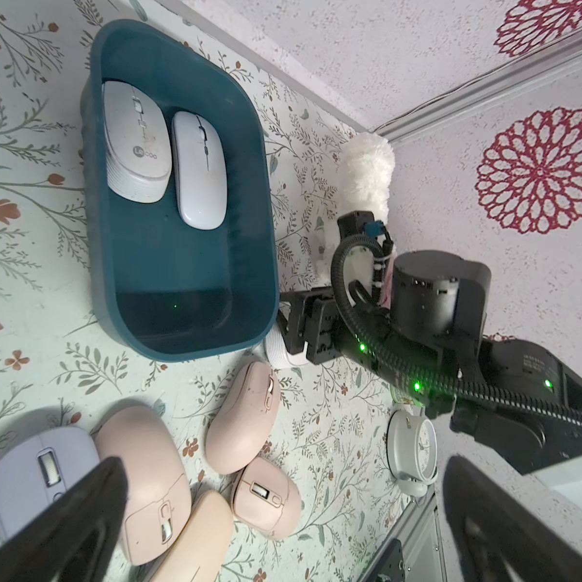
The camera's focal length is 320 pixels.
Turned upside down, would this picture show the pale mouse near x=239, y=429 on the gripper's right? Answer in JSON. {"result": "yes"}
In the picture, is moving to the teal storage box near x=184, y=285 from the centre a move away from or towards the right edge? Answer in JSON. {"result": "away from"}
